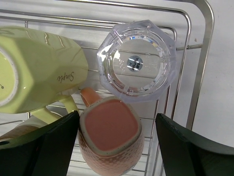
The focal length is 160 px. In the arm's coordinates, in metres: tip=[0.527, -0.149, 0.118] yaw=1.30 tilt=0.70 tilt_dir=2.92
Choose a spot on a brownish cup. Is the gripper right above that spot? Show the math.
Brownish cup: pixel (14, 131)
Going straight down, the gripper lands at: (117, 115)
Error right in the image: about -0.116 m
Error up in the image: about -0.025 m
Image right, in the arm's axes = (cos(yaw), sin(yaw)) = (cos(1.30), sin(1.30)) = (0.267, 0.964)
Image up, in the arm's axes = (-sin(yaw), cos(yaw)) = (-0.964, 0.267)
Move = error right * image right + error up * image up = -0.116 * (0.267, 0.964) + (-0.025) * (-0.964, 0.267) = (-0.007, -0.118) m
Target = tip + move = (0.527, -0.149) + (-0.007, -0.118) = (0.520, -0.267) m
Distance to move = sqrt((-0.007)^2 + (-0.118)^2) = 0.118 m
Lined up (within 0.02 m)? 0.118 >= 0.02, so no
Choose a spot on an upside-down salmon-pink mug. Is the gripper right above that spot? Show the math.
Upside-down salmon-pink mug: pixel (110, 136)
Going straight down, the gripper lands at: (117, 115)
Error right in the image: about -0.004 m
Error up in the image: about -0.012 m
Image right, in the arm's axes = (cos(yaw), sin(yaw)) = (cos(1.30), sin(1.30)) = (0.267, 0.964)
Image up, in the arm's axes = (-sin(yaw), cos(yaw)) = (-0.964, 0.267)
Move = error right * image right + error up * image up = -0.004 * (0.267, 0.964) + (-0.012) * (-0.964, 0.267) = (0.011, -0.007) m
Target = tip + move = (0.527, -0.149) + (0.011, -0.007) = (0.538, -0.156) m
Distance to move = sqrt(0.011^2 + (-0.007)^2) = 0.013 m
Lined up (within 0.02 m)? 0.013 < 0.02, so yes
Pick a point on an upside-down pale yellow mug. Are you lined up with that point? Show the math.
Upside-down pale yellow mug: pixel (35, 68)
Going straight down, the gripper lands at: (117, 115)
Error right in the image: about -0.058 m
Error up in the image: about 0.045 m
Image right, in the arm's axes = (cos(yaw), sin(yaw)) = (cos(1.30), sin(1.30)) = (0.267, 0.964)
Image up, in the arm's axes = (-sin(yaw), cos(yaw)) = (-0.964, 0.267)
Move = error right * image right + error up * image up = -0.058 * (0.267, 0.964) + 0.045 * (-0.964, 0.267) = (-0.059, -0.044) m
Target = tip + move = (0.527, -0.149) + (-0.059, -0.044) = (0.468, -0.193) m
Distance to move = sqrt((-0.059)^2 + (-0.044)^2) = 0.074 m
Lined up (within 0.02 m)? 0.074 >= 0.02, so no
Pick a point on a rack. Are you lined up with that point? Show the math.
Rack: pixel (202, 60)
Going straight down, the gripper lands at: (117, 115)
Error right in the image: about 0.071 m
Error up in the image: about 0.052 m
Image right, in the arm's axes = (cos(yaw), sin(yaw)) = (cos(1.30), sin(1.30)) = (0.267, 0.964)
Image up, in the arm's axes = (-sin(yaw), cos(yaw)) = (-0.964, 0.267)
Move = error right * image right + error up * image up = 0.071 * (0.267, 0.964) + 0.052 * (-0.964, 0.267) = (-0.031, 0.082) m
Target = tip + move = (0.527, -0.149) + (-0.031, 0.082) = (0.496, -0.067) m
Distance to move = sqrt((-0.031)^2 + 0.082^2) = 0.088 m
Lined up (within 0.02 m)? 0.088 >= 0.02, so no
